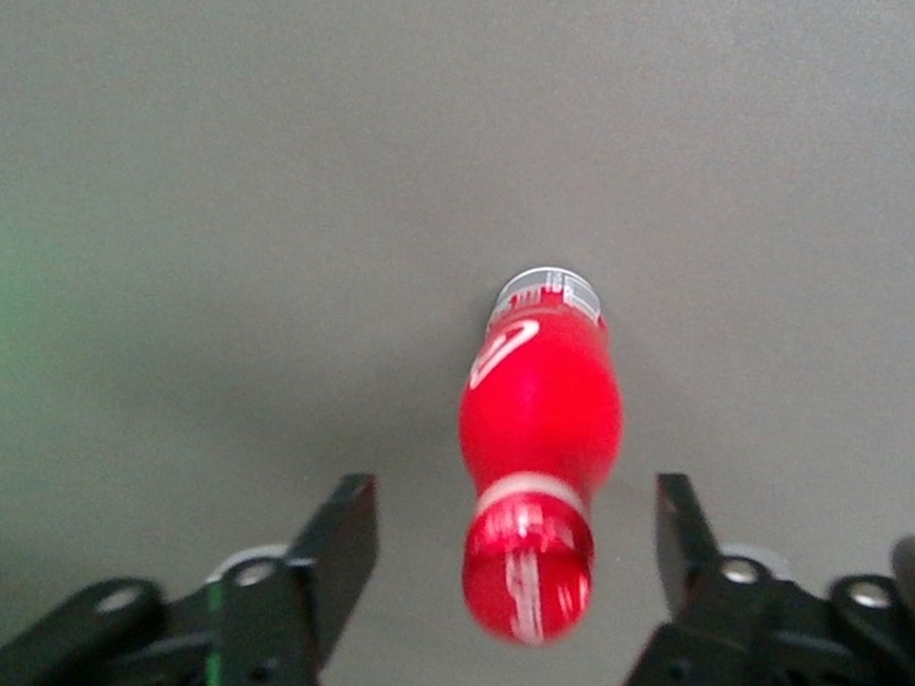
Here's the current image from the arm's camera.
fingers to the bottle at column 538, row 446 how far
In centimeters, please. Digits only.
1.5
